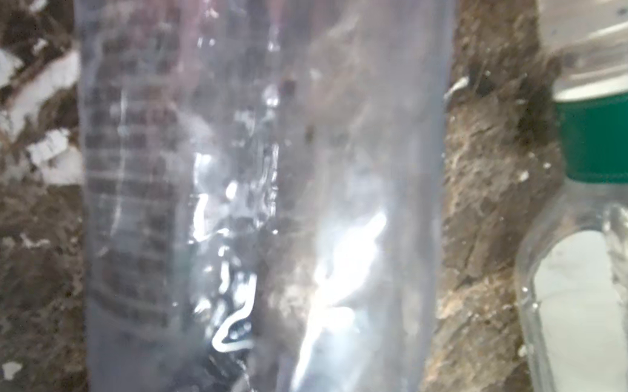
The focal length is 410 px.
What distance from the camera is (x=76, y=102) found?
0.085 meters

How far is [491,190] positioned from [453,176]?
1.3cm

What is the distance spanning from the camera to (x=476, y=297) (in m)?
0.131

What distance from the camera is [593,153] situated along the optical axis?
0.103 m

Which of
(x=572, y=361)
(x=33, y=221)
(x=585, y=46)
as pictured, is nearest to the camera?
(x=33, y=221)

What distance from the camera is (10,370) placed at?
0.082 meters

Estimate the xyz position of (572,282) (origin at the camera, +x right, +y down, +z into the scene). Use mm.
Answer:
(79, 27, 142)

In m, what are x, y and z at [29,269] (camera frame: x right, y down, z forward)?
(-0.065, 0.015, 0.083)

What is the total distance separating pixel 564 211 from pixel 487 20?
0.059 metres

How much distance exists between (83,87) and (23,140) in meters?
0.017

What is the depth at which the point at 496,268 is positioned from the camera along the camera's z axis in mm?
132

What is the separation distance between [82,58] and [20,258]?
0.044m

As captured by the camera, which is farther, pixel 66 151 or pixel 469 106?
pixel 469 106

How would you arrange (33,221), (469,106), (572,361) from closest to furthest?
(33,221) < (469,106) < (572,361)

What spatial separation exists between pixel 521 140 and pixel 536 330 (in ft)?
0.186

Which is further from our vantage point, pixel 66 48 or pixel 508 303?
pixel 508 303

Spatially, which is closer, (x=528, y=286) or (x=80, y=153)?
(x=80, y=153)

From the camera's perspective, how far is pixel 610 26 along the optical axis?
0.317ft

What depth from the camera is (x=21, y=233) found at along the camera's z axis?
0.082 metres

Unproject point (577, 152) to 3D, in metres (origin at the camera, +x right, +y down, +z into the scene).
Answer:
(0.060, -0.008, 0.108)

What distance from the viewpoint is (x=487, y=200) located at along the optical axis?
0.421 feet

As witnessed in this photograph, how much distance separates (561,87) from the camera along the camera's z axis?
110mm

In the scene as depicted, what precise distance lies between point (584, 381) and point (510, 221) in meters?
0.063
